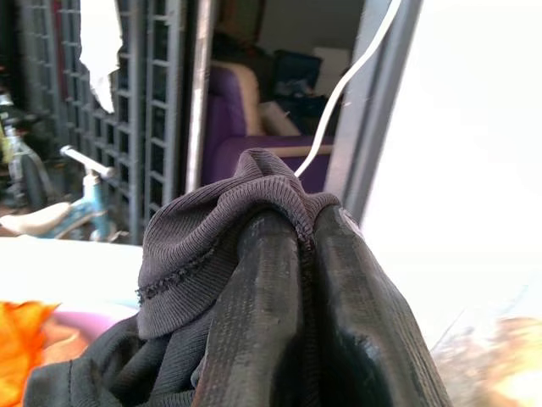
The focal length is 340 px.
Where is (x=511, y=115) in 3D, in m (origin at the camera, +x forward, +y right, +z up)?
(0.532, 0.375, 0.129)

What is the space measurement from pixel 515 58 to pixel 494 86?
0.145ft

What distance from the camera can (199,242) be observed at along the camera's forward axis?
89mm

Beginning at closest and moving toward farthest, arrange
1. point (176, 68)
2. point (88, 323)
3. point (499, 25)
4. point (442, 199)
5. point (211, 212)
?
point (211, 212) < point (88, 323) < point (499, 25) < point (442, 199) < point (176, 68)

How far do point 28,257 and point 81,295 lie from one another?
0.081 m

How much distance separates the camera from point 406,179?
680 millimetres

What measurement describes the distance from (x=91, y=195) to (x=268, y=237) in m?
1.497

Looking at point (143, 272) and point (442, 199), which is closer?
point (143, 272)

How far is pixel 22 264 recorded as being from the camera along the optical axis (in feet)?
1.428

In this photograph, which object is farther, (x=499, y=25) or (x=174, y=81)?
(x=174, y=81)

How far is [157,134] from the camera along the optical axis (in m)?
1.305

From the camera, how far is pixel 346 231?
7.5 cm

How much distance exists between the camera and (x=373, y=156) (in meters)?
0.684

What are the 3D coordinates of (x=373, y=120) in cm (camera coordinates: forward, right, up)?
(64.0, 19.2, 14.5)

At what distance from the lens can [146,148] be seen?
4.367 ft

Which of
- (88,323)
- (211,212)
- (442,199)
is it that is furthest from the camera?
(442,199)

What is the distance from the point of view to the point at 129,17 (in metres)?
1.122

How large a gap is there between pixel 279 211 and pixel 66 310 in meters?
0.433

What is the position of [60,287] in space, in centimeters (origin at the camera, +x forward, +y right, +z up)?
(44.3, -27.1, -11.5)

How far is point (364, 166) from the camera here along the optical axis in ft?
2.242

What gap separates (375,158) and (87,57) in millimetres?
1135

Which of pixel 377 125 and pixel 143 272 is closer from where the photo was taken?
pixel 143 272

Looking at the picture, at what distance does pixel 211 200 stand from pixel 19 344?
15.27 inches
